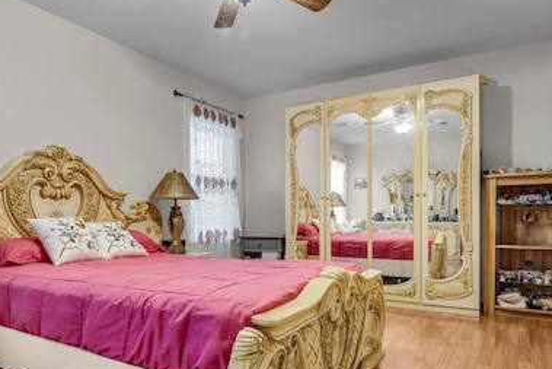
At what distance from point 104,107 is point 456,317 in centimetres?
367

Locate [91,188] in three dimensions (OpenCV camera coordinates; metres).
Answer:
(-1.57, 0.03, 3.45)

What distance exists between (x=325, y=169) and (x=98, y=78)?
247 centimetres

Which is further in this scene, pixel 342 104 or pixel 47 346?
pixel 342 104

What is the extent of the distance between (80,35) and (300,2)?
76.2 inches

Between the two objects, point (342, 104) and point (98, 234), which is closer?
point (98, 234)

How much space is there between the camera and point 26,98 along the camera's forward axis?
304 cm

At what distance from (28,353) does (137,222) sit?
1996mm

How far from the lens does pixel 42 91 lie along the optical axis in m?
3.17

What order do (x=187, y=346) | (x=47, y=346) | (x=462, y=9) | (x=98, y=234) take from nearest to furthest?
(x=187, y=346), (x=47, y=346), (x=98, y=234), (x=462, y=9)

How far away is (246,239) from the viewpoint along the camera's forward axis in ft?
17.2

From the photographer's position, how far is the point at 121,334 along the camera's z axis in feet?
5.38

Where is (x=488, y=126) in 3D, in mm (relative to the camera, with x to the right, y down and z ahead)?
(1989, -532, 4633)

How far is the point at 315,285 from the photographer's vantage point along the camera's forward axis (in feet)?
6.38

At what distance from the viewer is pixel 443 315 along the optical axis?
4163 mm

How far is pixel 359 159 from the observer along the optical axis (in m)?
4.66

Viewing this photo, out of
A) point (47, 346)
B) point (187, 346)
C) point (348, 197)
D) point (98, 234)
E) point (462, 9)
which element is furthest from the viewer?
point (348, 197)

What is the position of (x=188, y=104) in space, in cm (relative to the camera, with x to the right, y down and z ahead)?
(-97, -86, 468)

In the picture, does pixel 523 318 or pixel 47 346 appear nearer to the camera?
pixel 47 346

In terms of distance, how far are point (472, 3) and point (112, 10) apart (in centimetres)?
270

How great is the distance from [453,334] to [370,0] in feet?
8.45

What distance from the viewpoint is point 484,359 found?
9.49 feet

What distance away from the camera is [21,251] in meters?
2.52
